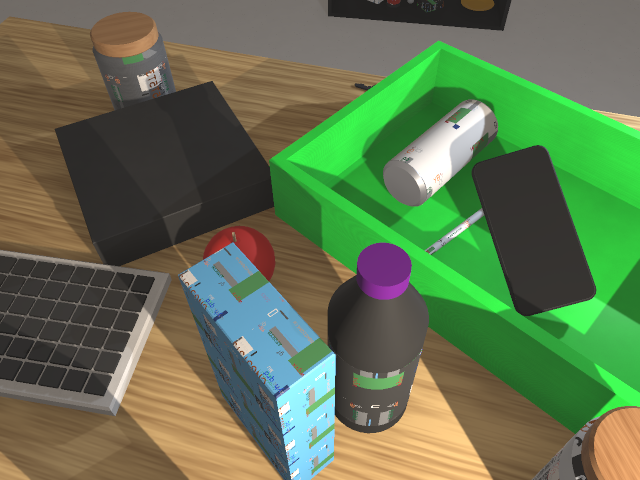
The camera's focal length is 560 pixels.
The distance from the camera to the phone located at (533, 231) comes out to 482 millimetres.
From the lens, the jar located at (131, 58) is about 589 millimetres away.
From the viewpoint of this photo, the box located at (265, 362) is 278 millimetres away.
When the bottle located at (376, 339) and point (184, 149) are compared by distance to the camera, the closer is the bottle located at (376, 339).
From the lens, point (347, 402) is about 391 millimetres away.
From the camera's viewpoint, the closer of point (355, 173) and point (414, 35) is point (355, 173).
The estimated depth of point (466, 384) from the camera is 446 millimetres.
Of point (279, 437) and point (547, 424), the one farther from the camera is point (547, 424).
